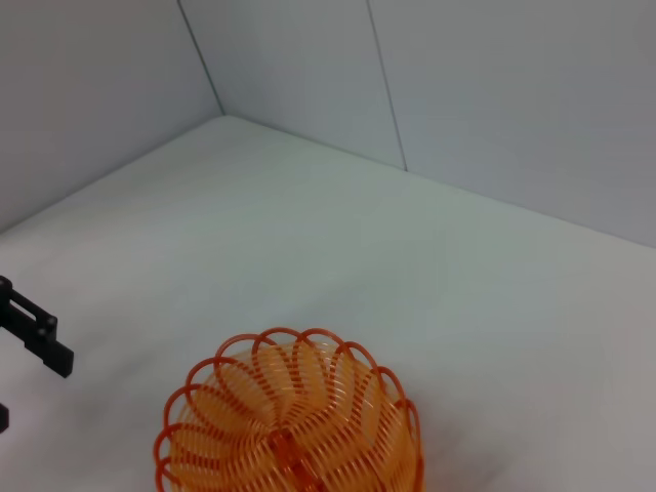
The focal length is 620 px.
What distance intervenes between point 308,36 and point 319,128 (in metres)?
0.117

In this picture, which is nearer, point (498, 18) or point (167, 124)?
point (498, 18)

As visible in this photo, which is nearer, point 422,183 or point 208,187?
point 422,183

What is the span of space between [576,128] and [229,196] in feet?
1.257

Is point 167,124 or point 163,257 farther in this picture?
point 167,124

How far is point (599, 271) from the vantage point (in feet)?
1.435

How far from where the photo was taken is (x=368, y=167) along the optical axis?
25.66 inches

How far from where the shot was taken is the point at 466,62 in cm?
47.1

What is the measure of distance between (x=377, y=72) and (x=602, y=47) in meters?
0.223

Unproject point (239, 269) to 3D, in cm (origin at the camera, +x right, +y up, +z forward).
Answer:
(-8.6, -2.0, 56.3)

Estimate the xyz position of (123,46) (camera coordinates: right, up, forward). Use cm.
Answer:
(-26.6, 25.3, 79.0)

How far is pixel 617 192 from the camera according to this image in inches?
17.15

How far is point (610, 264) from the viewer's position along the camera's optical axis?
1.440ft

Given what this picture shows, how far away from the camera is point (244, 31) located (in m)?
0.710

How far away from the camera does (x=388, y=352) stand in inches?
16.85

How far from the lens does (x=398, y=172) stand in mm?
626

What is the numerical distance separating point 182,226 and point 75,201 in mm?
213

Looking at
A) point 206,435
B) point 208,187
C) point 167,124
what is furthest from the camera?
point 167,124

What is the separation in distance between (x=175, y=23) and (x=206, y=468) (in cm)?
63.6

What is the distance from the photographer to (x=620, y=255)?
44.4 cm

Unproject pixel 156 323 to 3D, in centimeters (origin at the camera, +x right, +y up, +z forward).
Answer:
(-15.1, -6.5, 53.0)

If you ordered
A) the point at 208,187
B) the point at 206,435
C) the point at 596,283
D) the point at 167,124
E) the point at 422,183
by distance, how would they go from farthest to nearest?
1. the point at 167,124
2. the point at 208,187
3. the point at 422,183
4. the point at 596,283
5. the point at 206,435

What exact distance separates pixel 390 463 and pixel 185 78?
2.184 ft
